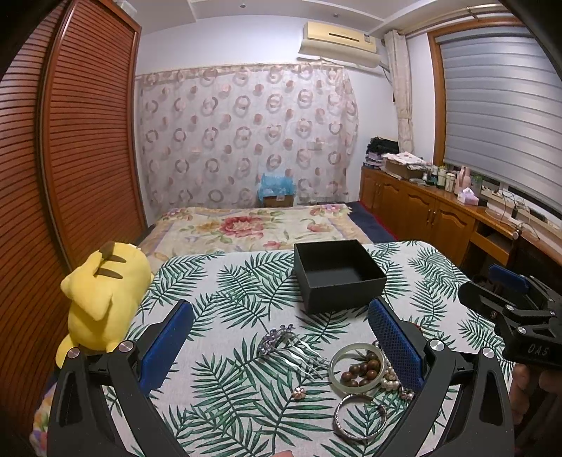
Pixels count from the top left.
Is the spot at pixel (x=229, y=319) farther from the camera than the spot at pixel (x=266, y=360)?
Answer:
yes
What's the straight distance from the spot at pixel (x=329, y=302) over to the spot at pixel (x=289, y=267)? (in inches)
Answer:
about 5.5 in
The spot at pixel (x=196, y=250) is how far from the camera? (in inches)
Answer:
about 40.0 in
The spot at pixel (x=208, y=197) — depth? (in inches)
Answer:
about 83.6 in
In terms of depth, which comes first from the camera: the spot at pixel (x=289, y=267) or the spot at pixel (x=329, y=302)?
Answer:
the spot at pixel (x=329, y=302)
